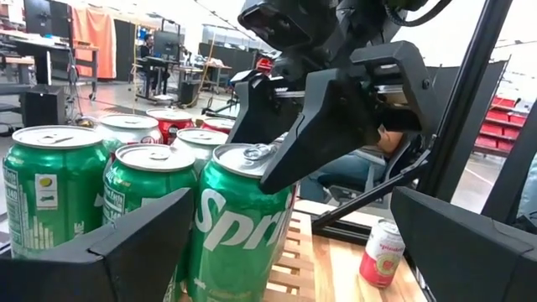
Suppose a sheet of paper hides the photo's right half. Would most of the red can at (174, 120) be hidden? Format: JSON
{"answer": "no"}
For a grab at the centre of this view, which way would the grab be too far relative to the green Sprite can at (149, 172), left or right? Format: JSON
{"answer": "right"}
